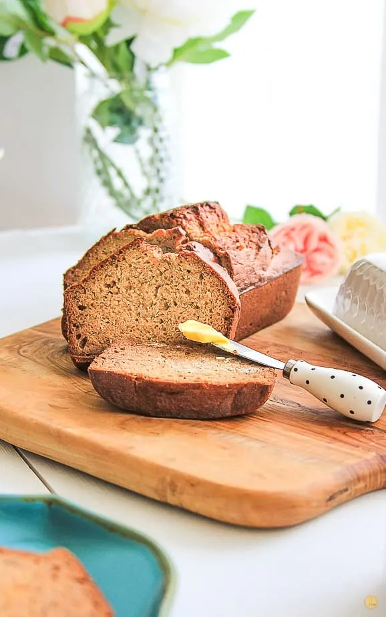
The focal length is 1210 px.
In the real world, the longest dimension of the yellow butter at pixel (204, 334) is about 1.5 inches.
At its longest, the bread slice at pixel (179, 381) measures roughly 4.3 inches.
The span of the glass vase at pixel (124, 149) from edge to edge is 3.5 inches.
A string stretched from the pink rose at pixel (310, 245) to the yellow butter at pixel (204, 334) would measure 11.3 inches.
